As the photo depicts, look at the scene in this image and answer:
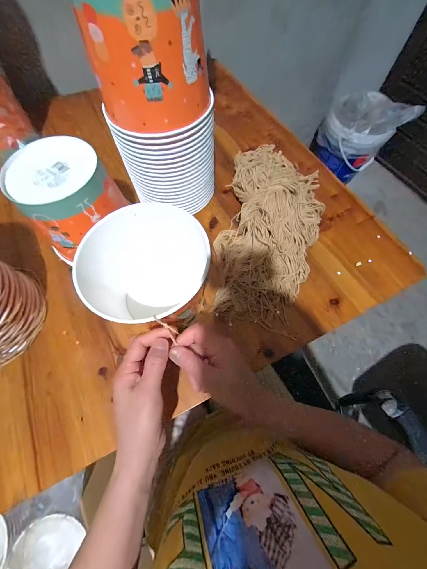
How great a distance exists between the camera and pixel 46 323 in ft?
1.271

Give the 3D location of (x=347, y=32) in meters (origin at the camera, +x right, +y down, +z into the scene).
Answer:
(0.576, -1.086, 0.984)

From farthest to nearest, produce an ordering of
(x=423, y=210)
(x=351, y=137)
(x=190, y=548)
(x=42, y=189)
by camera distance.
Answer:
1. (x=423, y=210)
2. (x=351, y=137)
3. (x=42, y=189)
4. (x=190, y=548)

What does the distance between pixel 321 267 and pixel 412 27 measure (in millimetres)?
1451

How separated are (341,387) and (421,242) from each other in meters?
1.084

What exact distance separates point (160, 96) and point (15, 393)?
1.524 feet

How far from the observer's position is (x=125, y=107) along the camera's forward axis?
0.292 metres

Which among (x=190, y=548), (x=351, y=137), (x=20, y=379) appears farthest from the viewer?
(x=351, y=137)

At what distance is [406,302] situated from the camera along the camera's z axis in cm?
114.5

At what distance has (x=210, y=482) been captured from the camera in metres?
0.265

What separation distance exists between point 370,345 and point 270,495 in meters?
1.060

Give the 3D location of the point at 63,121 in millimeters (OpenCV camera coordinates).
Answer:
(-392, -426, 597)

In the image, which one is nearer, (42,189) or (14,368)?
(42,189)

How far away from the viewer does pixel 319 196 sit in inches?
18.93

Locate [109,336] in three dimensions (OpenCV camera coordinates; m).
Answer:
(-0.171, 0.086, 0.377)

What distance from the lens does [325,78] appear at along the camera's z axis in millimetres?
1117

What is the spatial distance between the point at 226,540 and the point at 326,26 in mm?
1692

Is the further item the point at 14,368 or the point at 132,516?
the point at 14,368

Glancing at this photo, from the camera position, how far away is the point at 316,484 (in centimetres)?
21.5

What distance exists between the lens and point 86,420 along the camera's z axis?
332 mm

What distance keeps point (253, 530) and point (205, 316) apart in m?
0.254

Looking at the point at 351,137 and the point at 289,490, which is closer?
the point at 289,490

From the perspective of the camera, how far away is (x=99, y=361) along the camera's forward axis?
362 millimetres
